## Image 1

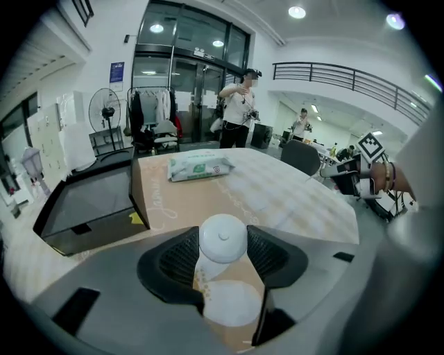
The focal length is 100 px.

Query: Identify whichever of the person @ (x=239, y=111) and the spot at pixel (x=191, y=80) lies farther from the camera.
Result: Of the two, the person @ (x=239, y=111) and the spot at pixel (x=191, y=80), the farther is the spot at pixel (x=191, y=80).
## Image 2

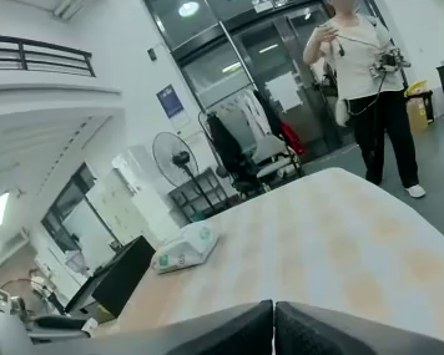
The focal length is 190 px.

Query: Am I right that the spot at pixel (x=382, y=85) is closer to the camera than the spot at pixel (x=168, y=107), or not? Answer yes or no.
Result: yes
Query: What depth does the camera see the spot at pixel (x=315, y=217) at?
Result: The camera is separated from the spot at pixel (x=315, y=217) by 29.7 centimetres.
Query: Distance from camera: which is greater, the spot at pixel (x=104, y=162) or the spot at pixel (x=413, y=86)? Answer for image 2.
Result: From the camera's viewpoint, the farther of the spot at pixel (x=104, y=162) and the spot at pixel (x=413, y=86) is the spot at pixel (x=104, y=162).
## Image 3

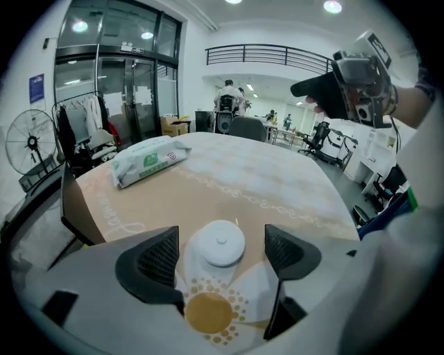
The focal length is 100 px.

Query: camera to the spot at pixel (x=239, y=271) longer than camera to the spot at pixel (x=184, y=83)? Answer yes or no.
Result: no
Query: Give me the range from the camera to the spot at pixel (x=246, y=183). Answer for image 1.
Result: The depth at the spot at pixel (x=246, y=183) is 30.6 centimetres.
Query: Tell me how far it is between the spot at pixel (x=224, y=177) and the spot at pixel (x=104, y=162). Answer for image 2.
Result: The distance of the spot at pixel (x=224, y=177) from the spot at pixel (x=104, y=162) is about 237.6 centimetres.
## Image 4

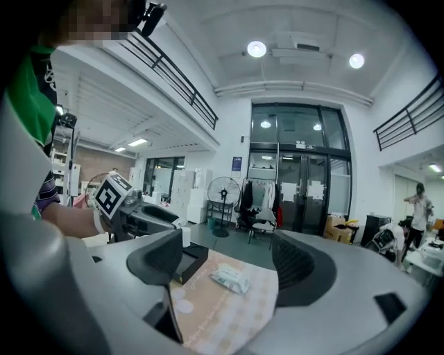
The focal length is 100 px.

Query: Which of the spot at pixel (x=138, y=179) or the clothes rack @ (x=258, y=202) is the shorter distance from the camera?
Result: In the depth comparison of the spot at pixel (x=138, y=179) and the clothes rack @ (x=258, y=202), the closer one is the clothes rack @ (x=258, y=202).
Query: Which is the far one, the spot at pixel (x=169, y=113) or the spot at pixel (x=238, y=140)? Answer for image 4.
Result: Seen from the camera, of the spot at pixel (x=169, y=113) and the spot at pixel (x=238, y=140) the further one is the spot at pixel (x=238, y=140).
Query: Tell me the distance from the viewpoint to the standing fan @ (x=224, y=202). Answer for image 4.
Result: The camera sees the standing fan @ (x=224, y=202) at a depth of 260.2 centimetres.
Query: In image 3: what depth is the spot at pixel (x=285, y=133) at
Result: The picture puts the spot at pixel (x=285, y=133) at a depth of 372.4 centimetres.
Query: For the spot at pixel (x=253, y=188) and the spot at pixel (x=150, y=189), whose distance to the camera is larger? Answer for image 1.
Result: Of the spot at pixel (x=253, y=188) and the spot at pixel (x=150, y=189), the more remote from the camera is the spot at pixel (x=253, y=188).
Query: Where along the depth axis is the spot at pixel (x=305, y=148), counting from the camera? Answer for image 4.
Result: The distance from the camera to the spot at pixel (x=305, y=148) is 276.5 centimetres.
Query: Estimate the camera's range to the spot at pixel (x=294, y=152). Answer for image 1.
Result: Looking through the camera, the spot at pixel (x=294, y=152) is about 97.9 centimetres away.
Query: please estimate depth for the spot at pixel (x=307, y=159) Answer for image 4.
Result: In camera coordinates, the spot at pixel (x=307, y=159) has a depth of 278.8 centimetres.
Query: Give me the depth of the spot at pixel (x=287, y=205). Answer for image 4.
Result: The spot at pixel (x=287, y=205) has a depth from the camera of 290.6 centimetres.
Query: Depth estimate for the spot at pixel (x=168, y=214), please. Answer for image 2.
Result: In camera coordinates, the spot at pixel (x=168, y=214) has a depth of 304.5 centimetres.
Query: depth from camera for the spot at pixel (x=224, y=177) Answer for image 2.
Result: From the lens, the spot at pixel (x=224, y=177) is about 308.4 centimetres away.
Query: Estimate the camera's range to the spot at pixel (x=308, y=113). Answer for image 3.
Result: Looking through the camera, the spot at pixel (x=308, y=113) is about 474.0 centimetres away.
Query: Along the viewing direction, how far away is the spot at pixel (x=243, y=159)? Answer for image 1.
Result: The picture puts the spot at pixel (x=243, y=159) at a depth of 46.6 centimetres.
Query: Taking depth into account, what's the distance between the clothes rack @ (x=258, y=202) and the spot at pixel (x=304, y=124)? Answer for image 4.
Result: In the real scene, the clothes rack @ (x=258, y=202) and the spot at pixel (x=304, y=124) are separated by 317.6 centimetres, point to point.
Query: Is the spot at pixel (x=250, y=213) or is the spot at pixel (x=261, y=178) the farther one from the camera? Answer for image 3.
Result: From the camera's viewpoint, the farther of the spot at pixel (x=250, y=213) and the spot at pixel (x=261, y=178) is the spot at pixel (x=261, y=178).
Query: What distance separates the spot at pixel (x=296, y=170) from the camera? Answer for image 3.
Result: Along the camera's viewing axis, the spot at pixel (x=296, y=170) is 28.4 centimetres out.
